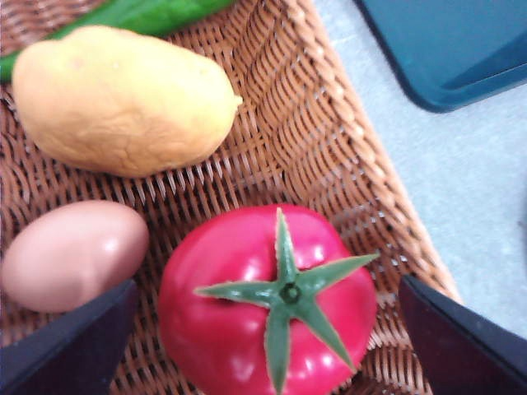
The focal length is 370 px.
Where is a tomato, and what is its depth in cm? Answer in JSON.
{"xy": [215, 337], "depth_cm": 12.0}
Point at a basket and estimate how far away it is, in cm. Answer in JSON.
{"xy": [302, 146], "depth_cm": 19.1}
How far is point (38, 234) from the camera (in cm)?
15.1
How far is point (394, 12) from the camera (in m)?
0.255
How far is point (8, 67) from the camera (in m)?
0.189
